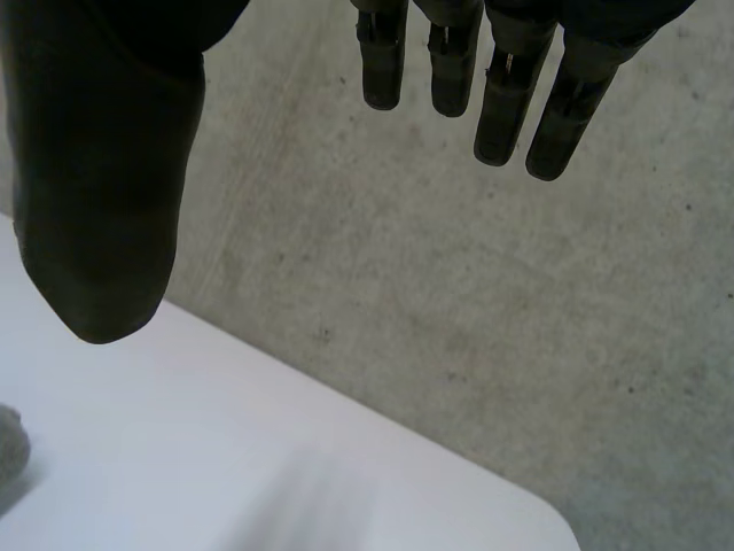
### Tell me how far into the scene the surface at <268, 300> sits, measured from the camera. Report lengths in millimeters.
707

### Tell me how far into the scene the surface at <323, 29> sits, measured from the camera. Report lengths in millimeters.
641

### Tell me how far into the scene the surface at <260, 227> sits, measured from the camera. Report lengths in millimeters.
694

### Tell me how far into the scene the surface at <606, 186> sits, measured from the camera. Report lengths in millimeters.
608

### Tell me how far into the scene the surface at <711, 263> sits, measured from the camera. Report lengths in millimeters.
600

